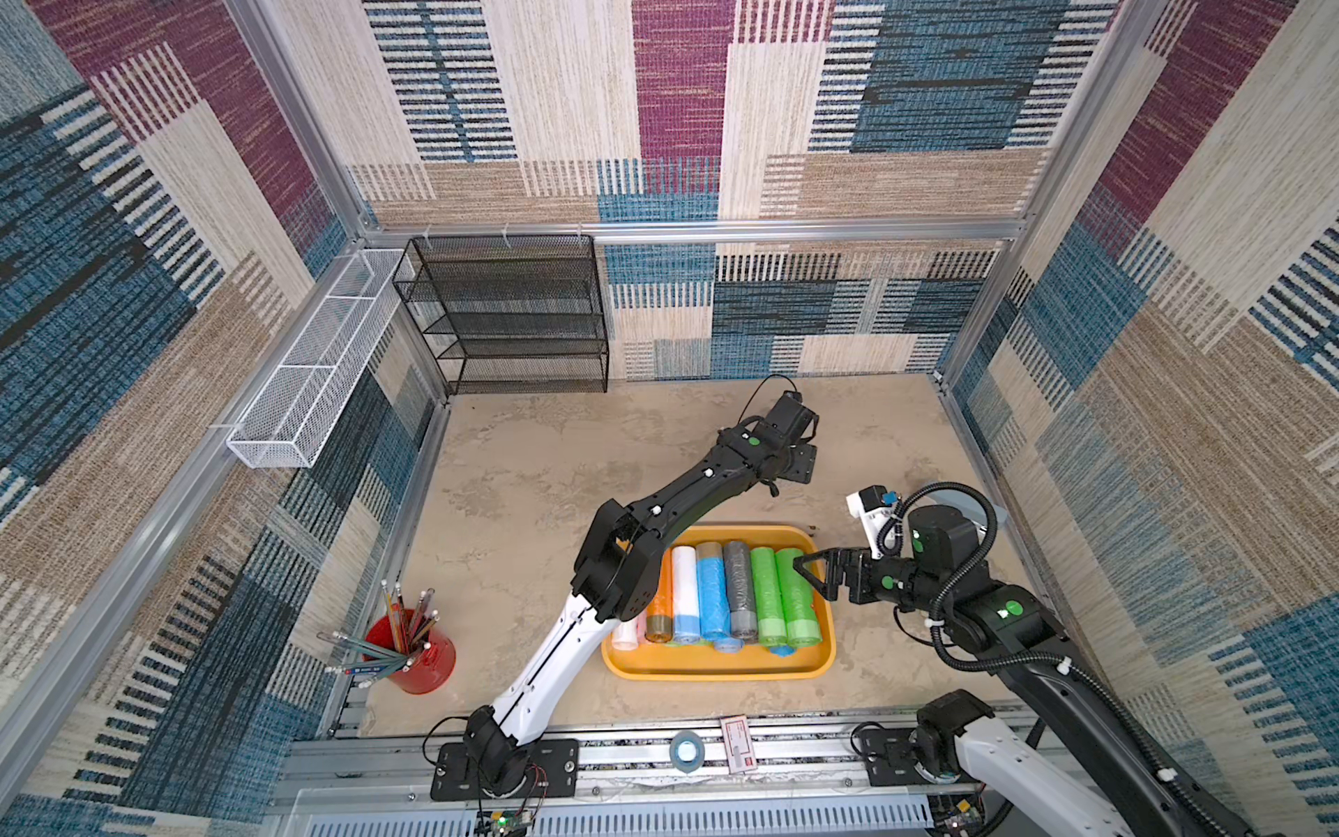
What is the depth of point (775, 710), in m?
0.801
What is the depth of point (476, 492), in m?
1.054
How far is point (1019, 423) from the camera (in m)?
1.028
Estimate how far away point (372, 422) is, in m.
0.996
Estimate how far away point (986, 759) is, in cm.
60.5
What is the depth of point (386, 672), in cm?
72.7
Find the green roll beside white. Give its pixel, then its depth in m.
(770, 616), 0.806 m
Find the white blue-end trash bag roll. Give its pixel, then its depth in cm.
(685, 568), 86.2 cm
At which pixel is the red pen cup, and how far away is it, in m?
(402, 644), 0.788 m
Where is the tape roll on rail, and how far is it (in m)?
(684, 765), 0.740 m
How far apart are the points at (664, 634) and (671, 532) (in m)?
0.259
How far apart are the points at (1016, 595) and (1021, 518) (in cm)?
58.4
